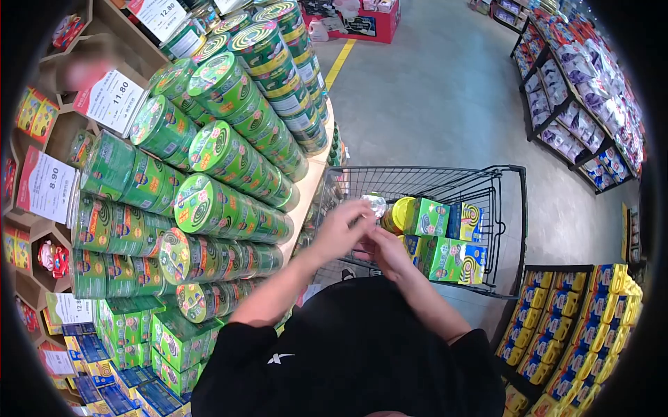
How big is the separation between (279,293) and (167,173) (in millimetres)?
395

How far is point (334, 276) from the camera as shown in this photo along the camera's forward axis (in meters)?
1.462

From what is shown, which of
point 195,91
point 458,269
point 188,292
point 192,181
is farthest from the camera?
point 458,269

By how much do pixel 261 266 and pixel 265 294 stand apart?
1.088 feet

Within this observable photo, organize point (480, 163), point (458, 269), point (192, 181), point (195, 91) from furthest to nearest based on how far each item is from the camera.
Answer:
point (480, 163)
point (458, 269)
point (192, 181)
point (195, 91)

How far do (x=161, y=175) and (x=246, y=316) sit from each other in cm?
37.6

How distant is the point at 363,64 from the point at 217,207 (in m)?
1.880

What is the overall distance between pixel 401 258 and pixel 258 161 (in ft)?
1.443

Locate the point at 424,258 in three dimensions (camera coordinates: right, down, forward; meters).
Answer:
(0.301, 0.155, 0.609)

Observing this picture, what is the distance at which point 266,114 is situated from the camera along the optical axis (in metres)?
0.520

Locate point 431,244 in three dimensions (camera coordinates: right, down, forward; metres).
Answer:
(0.308, 0.106, 0.580)

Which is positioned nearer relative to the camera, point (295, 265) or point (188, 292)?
point (295, 265)

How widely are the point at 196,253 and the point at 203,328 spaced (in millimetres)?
267

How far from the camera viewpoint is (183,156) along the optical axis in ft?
1.433

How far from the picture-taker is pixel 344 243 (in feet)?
1.225

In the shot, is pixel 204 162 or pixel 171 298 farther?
pixel 171 298

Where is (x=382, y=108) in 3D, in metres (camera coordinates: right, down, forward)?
(0.433, -0.798, 1.528)

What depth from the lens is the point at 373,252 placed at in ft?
1.575

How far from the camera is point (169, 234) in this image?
1.318 ft

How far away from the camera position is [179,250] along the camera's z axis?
38.8 centimetres

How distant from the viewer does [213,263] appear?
0.448 m

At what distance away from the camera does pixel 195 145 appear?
1.430 ft
